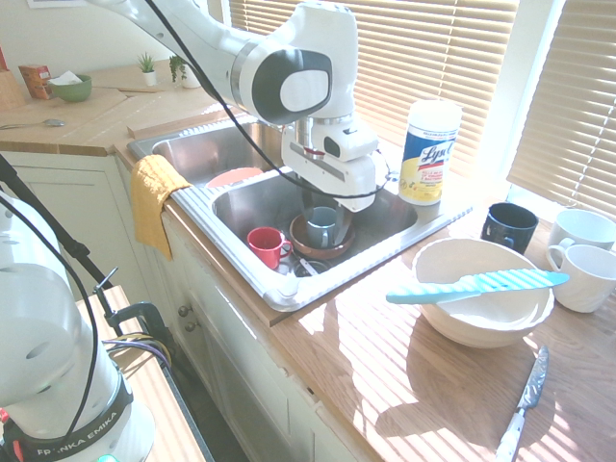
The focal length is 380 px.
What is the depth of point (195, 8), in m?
0.439
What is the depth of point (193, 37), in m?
0.450
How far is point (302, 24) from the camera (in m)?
0.431
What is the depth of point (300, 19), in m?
0.434
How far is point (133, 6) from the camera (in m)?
0.368
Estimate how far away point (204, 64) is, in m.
0.476
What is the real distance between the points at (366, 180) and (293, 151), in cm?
16.1
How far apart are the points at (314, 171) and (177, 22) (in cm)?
26.9
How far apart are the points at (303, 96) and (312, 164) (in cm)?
16.0
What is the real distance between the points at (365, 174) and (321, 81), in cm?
13.7
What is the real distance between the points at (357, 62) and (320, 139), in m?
0.108
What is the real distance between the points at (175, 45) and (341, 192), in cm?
28.2
